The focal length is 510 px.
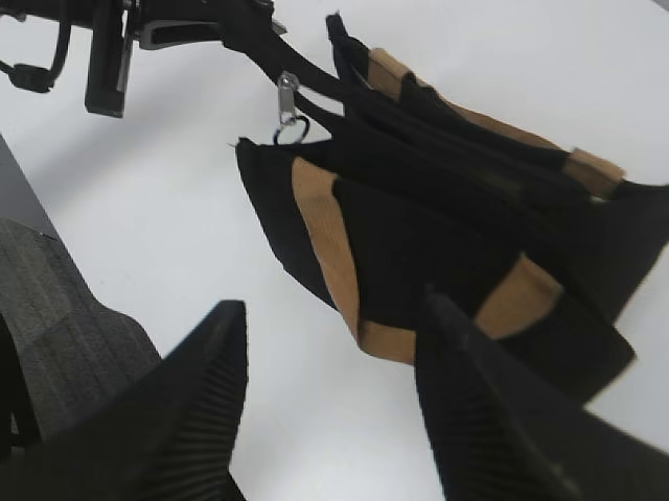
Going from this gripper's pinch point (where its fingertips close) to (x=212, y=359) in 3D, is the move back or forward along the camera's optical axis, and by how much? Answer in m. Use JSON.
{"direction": "back", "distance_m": 0.031}

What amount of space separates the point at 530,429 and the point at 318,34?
0.538 metres

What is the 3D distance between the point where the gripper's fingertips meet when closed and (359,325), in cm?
26.4

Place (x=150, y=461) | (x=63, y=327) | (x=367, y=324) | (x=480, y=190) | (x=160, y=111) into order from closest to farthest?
(x=150, y=461) → (x=480, y=190) → (x=367, y=324) → (x=160, y=111) → (x=63, y=327)

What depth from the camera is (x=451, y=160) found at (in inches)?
11.34

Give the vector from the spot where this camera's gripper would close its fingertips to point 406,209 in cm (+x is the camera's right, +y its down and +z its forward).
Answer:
(4.2, -3.9, 18.2)

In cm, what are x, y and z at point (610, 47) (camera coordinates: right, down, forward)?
(25.2, -17.0, 47.6)

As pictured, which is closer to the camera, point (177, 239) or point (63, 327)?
point (177, 239)

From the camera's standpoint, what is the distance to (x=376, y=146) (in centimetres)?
30.5

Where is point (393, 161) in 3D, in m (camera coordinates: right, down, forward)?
(0.033, -0.042, 0.302)

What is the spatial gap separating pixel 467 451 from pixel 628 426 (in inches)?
14.38

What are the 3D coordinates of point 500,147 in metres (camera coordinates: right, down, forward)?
(0.089, -0.046, 0.282)

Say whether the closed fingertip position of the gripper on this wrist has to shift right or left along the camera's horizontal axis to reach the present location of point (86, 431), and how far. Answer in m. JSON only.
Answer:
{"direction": "left", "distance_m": 0.032}

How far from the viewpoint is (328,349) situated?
1.446 feet

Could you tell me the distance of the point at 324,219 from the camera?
1.100ft

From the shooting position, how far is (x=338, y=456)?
0.412 m

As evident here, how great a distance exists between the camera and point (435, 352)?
0.336 ft

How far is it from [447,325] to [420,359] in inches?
0.62

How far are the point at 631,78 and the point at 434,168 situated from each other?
0.947ft

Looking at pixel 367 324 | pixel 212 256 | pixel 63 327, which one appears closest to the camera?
pixel 367 324

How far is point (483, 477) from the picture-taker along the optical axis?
7.7cm

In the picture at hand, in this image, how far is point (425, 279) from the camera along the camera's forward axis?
322 mm

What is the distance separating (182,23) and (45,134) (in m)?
0.288

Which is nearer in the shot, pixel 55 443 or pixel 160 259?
pixel 55 443

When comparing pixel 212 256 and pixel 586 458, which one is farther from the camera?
pixel 212 256

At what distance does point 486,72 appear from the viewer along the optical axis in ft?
1.626

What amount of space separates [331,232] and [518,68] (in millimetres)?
277
